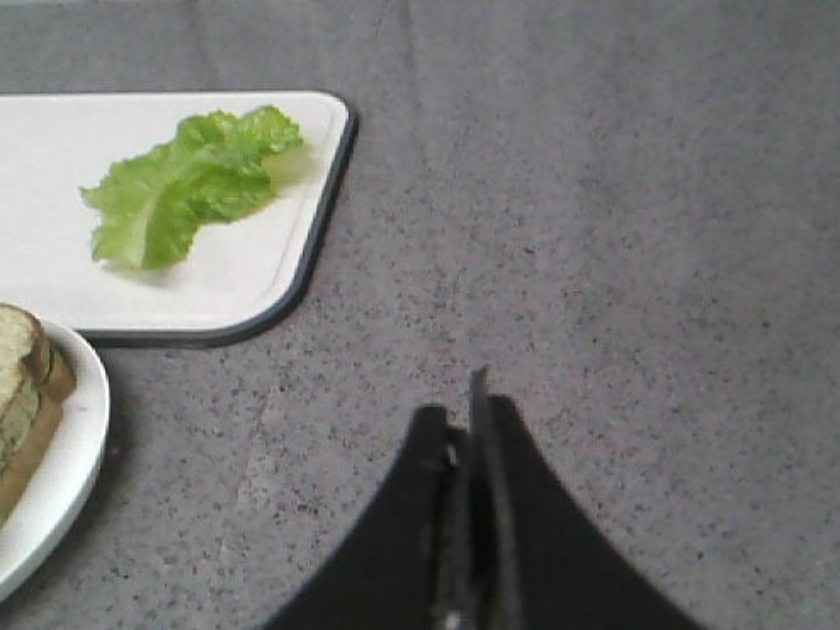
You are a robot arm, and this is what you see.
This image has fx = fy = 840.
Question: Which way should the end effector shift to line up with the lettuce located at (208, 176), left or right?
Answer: Left.

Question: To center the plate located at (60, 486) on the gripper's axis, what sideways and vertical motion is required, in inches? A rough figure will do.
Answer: 7 inches left, then 6 inches down.

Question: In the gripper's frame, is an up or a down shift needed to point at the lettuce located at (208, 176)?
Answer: Down.

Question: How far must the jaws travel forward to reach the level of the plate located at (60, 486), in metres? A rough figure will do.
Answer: 0.20 metres.

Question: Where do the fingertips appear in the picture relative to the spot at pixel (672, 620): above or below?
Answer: Above.

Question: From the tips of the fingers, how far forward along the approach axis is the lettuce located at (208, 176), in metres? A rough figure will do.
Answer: 0.38 metres.

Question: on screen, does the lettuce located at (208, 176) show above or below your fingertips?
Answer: Above.

